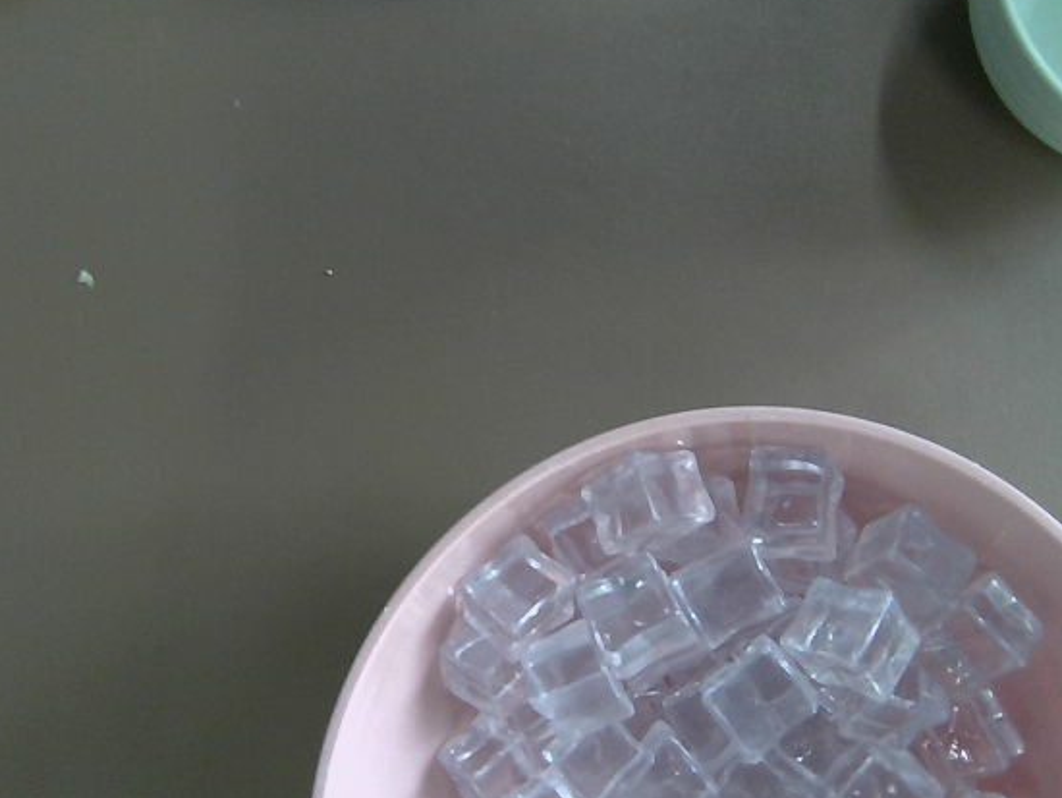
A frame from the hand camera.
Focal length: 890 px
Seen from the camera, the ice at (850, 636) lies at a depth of 9.1in.
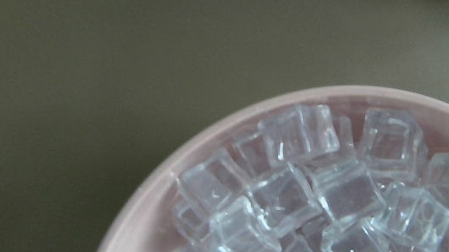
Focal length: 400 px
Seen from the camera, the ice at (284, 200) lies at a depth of 7.1in.
